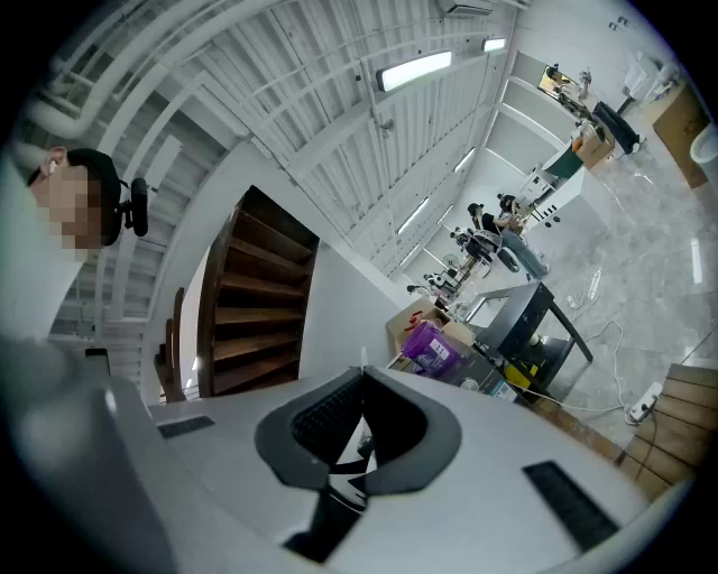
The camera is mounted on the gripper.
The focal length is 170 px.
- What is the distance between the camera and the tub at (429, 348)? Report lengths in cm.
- About 56 centimeters.
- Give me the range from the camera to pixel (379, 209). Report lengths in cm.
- About 279 centimeters.
